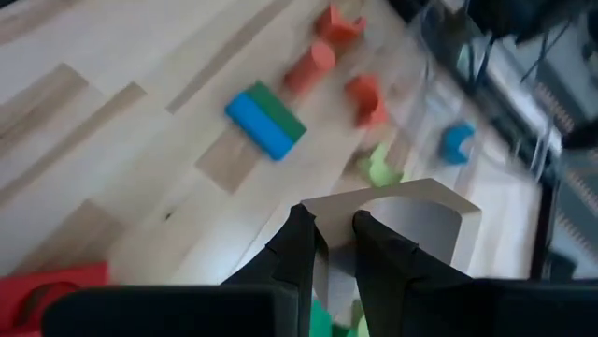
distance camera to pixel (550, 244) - 535 mm
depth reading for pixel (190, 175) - 277 mm
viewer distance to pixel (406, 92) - 458 mm
